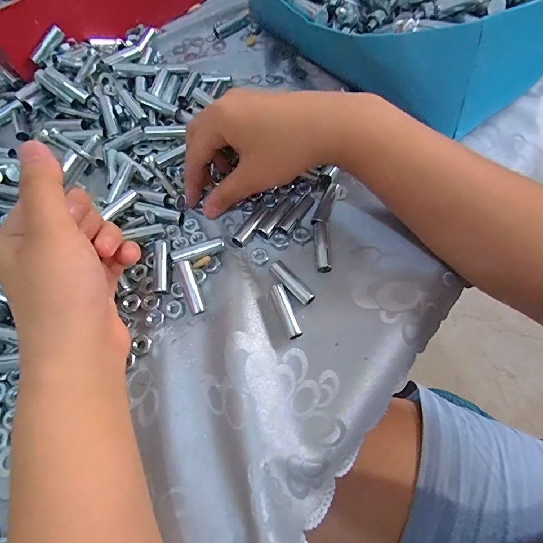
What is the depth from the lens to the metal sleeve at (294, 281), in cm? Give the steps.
Opposite edges: (272, 263), (311, 302)
Actual size parallel to the image plane ≈ 4.1 cm
Size in pixels = sqrt((311 - 272)^2 + (302 - 263)^2) = 55 px
Focal length ≈ 340 px
Distance from the camera = focal length * actual size / size in pixels = 340 * 4.1 / 55 = 25.3 cm
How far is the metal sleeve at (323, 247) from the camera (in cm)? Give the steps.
Opposite edges: (319, 221), (324, 272)
Actual size parallel to the image plane ≈ 3.9 cm
Size in pixels = sqrt((324 - 319)^2 + (272 - 221)^2) = 51 px
Distance from the camera = focal length * actual size / size in pixels = 340 * 3.9 / 51 = 26.0 cm
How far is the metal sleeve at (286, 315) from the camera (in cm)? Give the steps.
Opposite edges: (274, 284), (295, 338)
Actual size parallel to the image plane ≈ 4.1 cm
Size in pixels = sqrt((295 - 274)^2 + (338 - 284)^2) = 58 px
Distance from the camera = focal length * actual size / size in pixels = 340 * 4.1 / 58 = 24.0 cm
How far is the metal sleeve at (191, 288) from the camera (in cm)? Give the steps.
Opposite edges: (181, 260), (200, 314)
Actual size parallel to the image plane ≈ 4.1 cm
Size in pixels = sqrt((200 - 181)^2 + (314 - 260)^2) = 57 px
Distance from the camera = focal length * actual size / size in pixels = 340 * 4.1 / 57 = 24.5 cm
